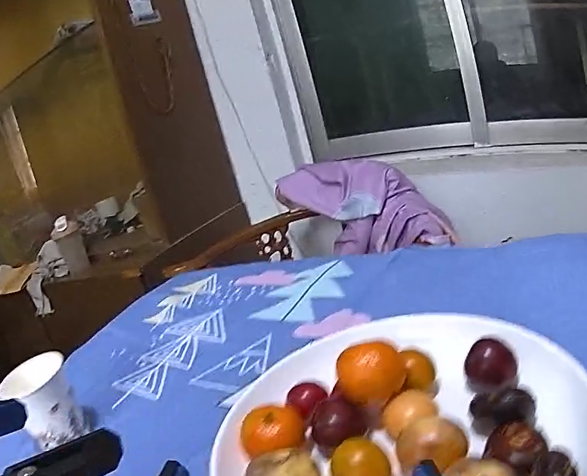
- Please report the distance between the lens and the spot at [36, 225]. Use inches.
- about 66.2 inches
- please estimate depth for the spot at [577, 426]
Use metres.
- about 0.234 metres
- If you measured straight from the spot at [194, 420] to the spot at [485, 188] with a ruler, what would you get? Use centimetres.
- about 116.0 centimetres
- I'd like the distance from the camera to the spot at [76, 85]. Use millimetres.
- about 1253 millimetres
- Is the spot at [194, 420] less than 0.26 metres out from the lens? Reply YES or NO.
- NO
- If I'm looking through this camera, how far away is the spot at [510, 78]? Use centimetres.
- about 125.5 centimetres
